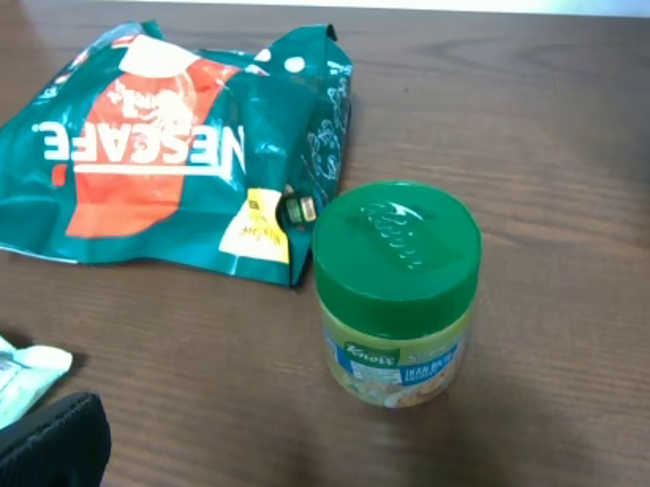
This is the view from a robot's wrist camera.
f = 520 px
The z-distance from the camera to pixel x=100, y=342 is 275 mm.
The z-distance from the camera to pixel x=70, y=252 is 301 mm.
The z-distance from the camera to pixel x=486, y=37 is 499 mm.
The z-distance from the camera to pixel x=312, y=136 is 296 mm.
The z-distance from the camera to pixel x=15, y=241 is 294 mm.
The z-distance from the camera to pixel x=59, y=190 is 308 mm.
